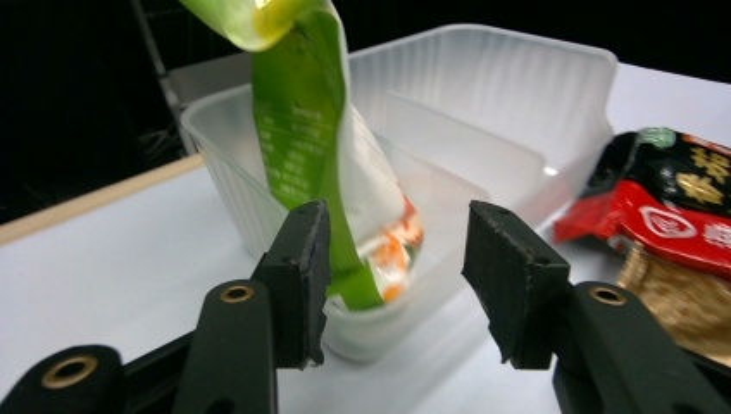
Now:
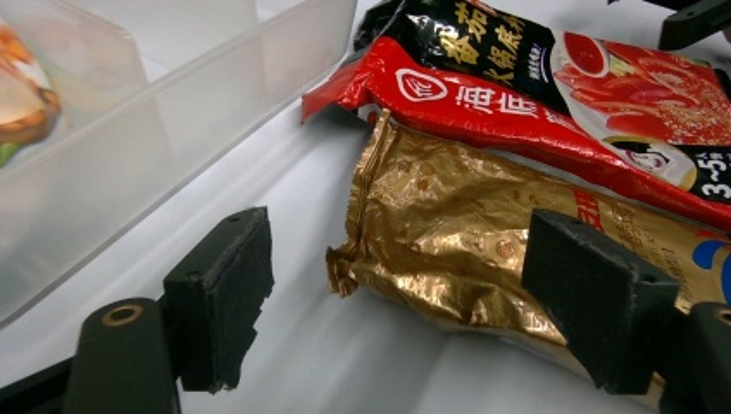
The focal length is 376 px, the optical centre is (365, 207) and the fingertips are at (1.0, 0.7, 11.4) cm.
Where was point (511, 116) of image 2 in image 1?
out of view
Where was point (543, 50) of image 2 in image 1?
out of view
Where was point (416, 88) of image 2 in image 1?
[662, 225]
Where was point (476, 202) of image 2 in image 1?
out of view
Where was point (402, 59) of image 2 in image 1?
[645, 199]
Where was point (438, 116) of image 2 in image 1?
[690, 252]
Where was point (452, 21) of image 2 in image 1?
[689, 165]
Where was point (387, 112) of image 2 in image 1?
[640, 246]
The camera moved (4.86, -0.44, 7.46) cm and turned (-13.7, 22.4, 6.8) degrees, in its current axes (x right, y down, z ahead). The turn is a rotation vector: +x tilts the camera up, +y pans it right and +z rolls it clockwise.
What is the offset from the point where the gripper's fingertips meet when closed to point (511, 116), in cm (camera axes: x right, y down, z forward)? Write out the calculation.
In image 1: out of view, so can't triangulate
Depth by eye ≈ 16.6 cm
Right of the camera = (x - centre x) · depth / focal length = (511 - 365) · 16.6 / 376 = 6.4 cm
Down from the camera = (y - centre y) · depth / focal length = (116 - 207) · 16.6 / 376 = -4.0 cm
From the fingertips = (right, down, depth) - fingertips = (6.4, -4.0, 16.6) - (1.0, 0.7, 11.4) = (5.4, -4.7, 5.2) cm
Between the fingers? no
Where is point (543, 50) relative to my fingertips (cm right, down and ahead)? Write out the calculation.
In image 1: out of view, so can't triangulate
Depth by eye ≈ 23.2 cm
Right of the camera ≈ 11.1 cm
Down from the camera ≈ -9.8 cm
From the fingertips = (right, down, depth) - fingertips = (11.1, -9.8, 23.2) - (1.0, 0.7, 11.4) = (10.1, -10.5, 11.8) cm
Between the fingers? no
